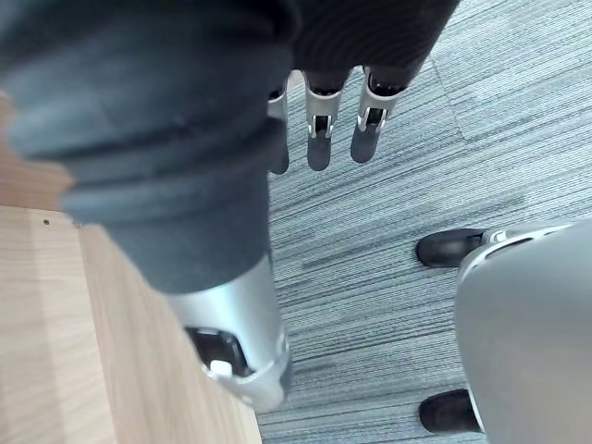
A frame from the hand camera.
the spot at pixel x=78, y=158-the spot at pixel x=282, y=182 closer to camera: the spot at pixel x=78, y=158
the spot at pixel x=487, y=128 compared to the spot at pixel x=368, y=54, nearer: the spot at pixel x=368, y=54
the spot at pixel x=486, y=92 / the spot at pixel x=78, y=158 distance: 66cm
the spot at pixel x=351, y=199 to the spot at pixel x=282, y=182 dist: 16cm
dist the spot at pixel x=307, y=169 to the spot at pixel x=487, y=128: 34cm
